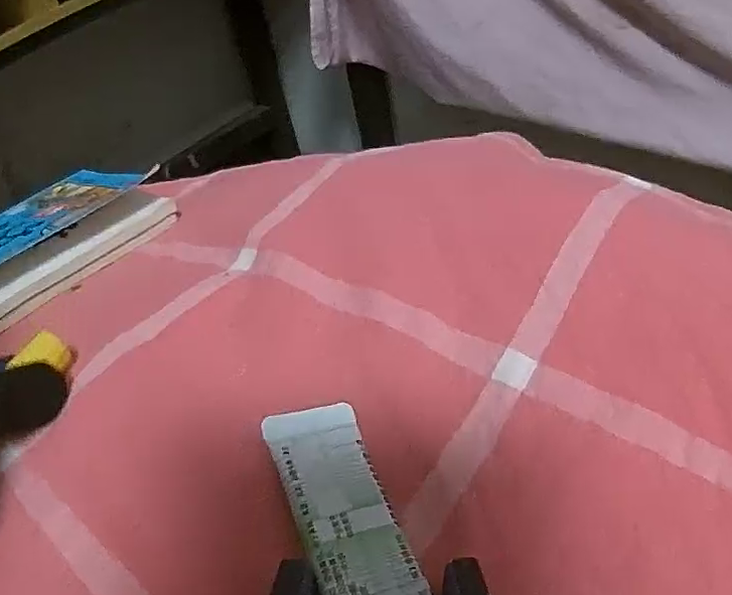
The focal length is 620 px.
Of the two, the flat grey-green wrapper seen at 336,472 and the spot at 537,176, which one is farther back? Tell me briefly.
The spot at 537,176 is farther.
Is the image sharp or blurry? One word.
Blurry
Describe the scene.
A pink cloth with pale crossing stripes covers a surface, and a flat white and green printed item lies at the bottom between two dark gripper tips. On the left are a stack of books or papers with a blue colourful top and a dark object with a yellow end. Behind are dark furniture and a pale pink hanging cloth.
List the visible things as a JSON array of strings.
["pink checked cloth", "flat white and green printed item", "stack of books or papers", "dark object with a yellow end", "pale pink hanging cloth", "dark gripper tips"]
